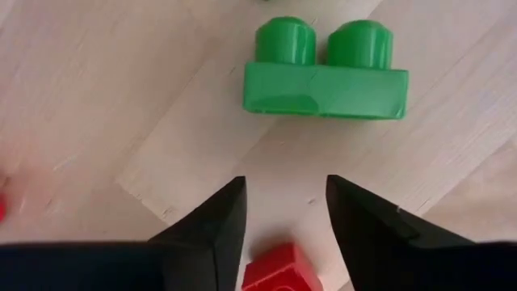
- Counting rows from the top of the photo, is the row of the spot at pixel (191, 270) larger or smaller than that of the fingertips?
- larger
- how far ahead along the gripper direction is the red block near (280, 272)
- 0.5 cm
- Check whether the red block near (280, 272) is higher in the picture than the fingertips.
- no
